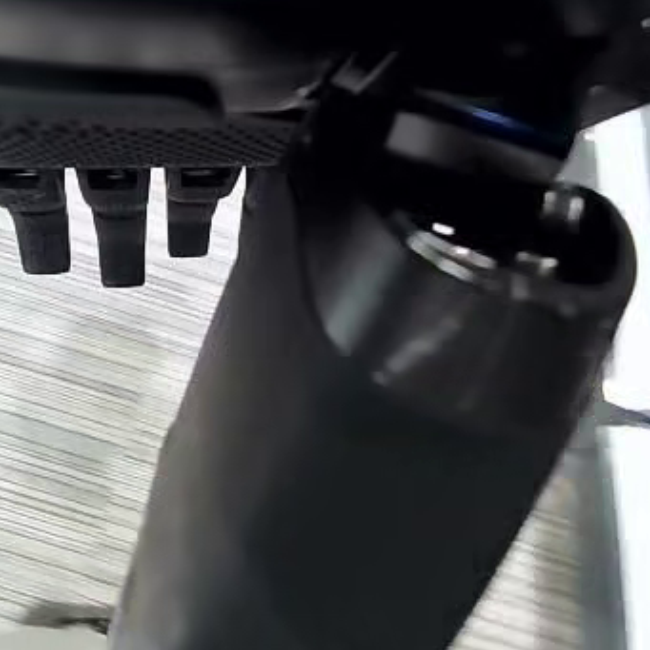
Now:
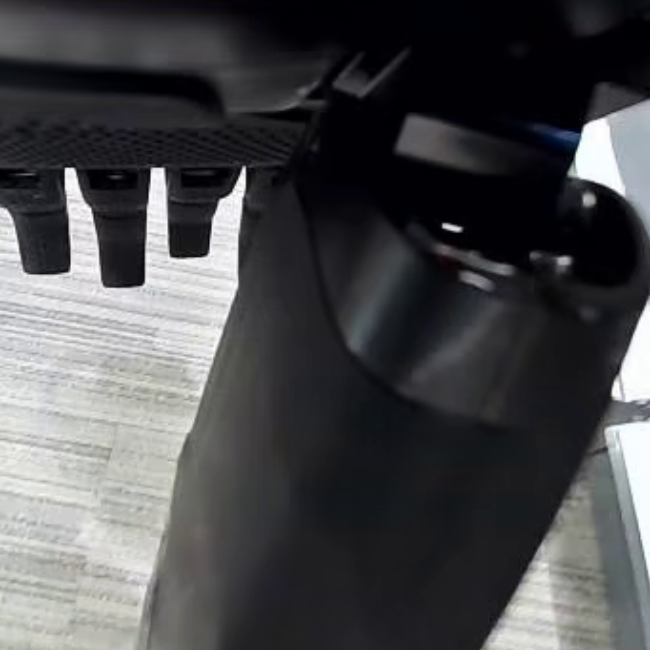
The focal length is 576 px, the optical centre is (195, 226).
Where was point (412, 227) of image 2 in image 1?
on the gripper
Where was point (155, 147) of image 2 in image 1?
on the gripper
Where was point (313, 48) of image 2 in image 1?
on the gripper
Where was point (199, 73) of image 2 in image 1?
on the gripper
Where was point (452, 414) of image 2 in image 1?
on the gripper
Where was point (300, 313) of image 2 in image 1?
on the gripper
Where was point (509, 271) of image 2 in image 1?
on the gripper
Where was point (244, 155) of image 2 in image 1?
on the gripper
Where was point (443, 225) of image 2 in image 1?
on the gripper
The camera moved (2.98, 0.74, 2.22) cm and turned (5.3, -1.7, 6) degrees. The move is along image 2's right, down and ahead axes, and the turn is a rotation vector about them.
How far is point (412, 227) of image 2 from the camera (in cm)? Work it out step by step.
Match in image 1: it moves with the camera, so can't triangulate
Depth ≈ 6.3 cm
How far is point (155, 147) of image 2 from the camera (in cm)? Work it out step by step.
Match in image 1: it moves with the camera, so can't triangulate
Depth ≈ 8.4 cm
